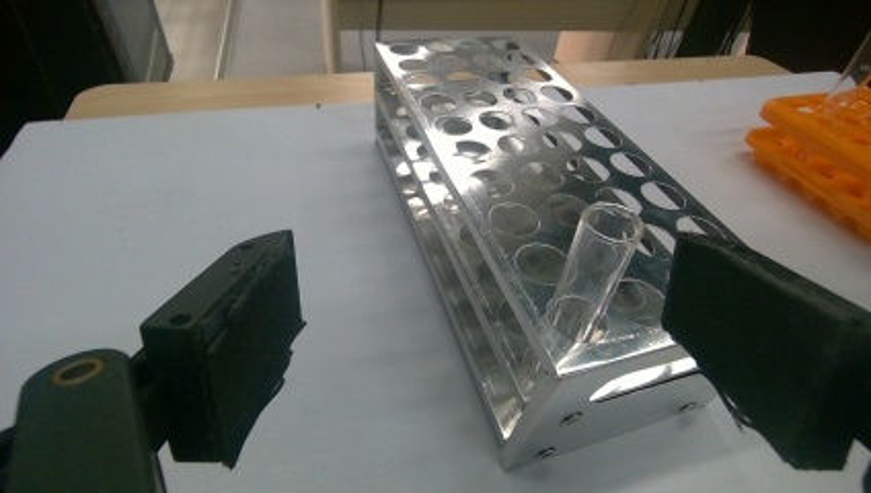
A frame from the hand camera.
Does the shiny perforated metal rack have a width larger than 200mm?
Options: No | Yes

No

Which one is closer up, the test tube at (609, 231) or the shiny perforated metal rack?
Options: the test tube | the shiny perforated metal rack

the test tube

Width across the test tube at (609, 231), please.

13mm

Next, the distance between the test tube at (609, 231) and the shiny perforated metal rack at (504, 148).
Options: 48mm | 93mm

93mm

